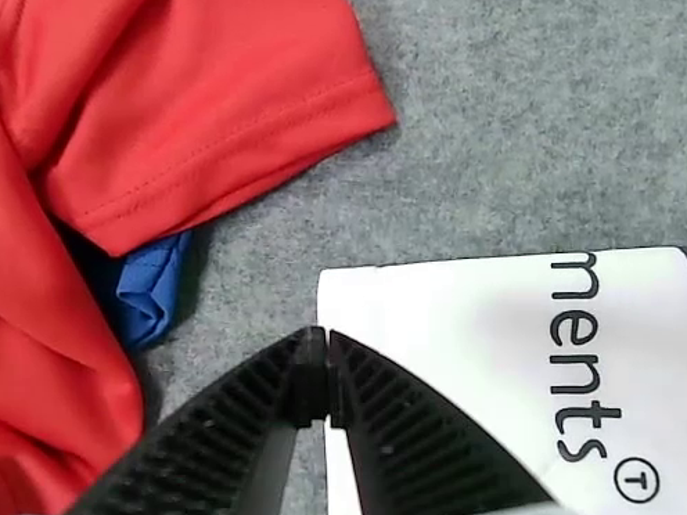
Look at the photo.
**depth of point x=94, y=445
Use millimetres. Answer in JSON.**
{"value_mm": 198}

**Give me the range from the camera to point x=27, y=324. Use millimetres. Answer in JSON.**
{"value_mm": 185}

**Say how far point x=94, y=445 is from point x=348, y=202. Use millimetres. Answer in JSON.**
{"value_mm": 109}

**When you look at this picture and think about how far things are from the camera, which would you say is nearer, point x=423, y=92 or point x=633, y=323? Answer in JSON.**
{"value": "point x=633, y=323"}

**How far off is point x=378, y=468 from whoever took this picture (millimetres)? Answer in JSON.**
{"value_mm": 93}

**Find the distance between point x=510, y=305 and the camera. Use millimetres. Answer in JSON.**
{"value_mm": 181}

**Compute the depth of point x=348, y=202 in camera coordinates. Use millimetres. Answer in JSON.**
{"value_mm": 206}

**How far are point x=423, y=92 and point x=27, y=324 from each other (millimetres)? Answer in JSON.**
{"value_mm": 141}

